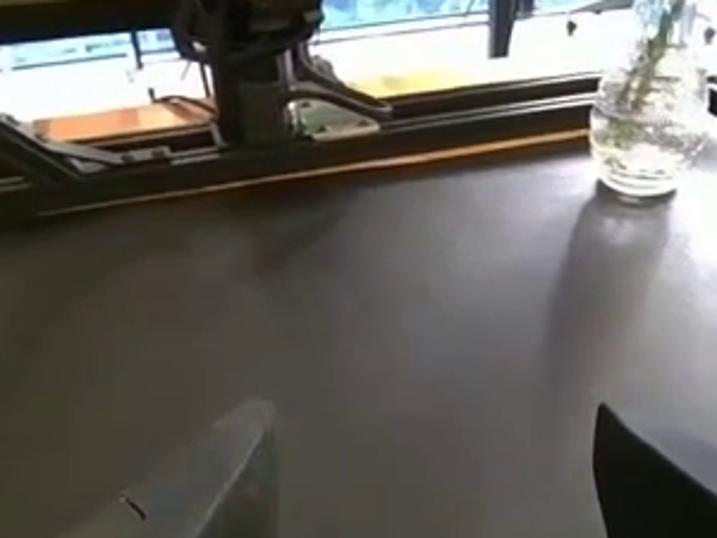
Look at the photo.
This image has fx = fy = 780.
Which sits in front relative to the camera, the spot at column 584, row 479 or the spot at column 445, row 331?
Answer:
the spot at column 584, row 479
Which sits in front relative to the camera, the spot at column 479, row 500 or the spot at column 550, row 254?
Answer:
the spot at column 479, row 500
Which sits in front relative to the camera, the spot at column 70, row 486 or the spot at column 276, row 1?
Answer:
the spot at column 70, row 486
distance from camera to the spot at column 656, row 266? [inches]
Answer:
17.3in
